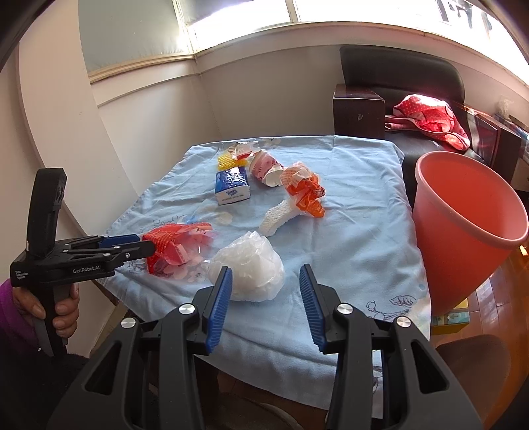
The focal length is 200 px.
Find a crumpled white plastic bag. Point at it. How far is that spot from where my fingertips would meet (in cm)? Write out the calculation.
Where the fingertips would meet: at (266, 274), depth ≈ 12.9 cm
Crumpled white plastic bag: at (246, 266), depth ≈ 15.5 cm
Forward = object depth − fingertip depth = 15.5 − 12.9 = 2.6 cm
Right of the fingertips ≈ -1.6 cm
Down from the fingertips ≈ 0.1 cm
Distance = √(forward² + right² + down²) = √(2.6² + (-1.6)² + 0.1²) = 3.1 cm
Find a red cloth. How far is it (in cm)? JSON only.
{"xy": [426, 115], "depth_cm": 62.8}
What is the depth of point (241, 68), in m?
1.120
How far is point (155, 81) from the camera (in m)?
0.863
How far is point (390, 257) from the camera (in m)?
0.172
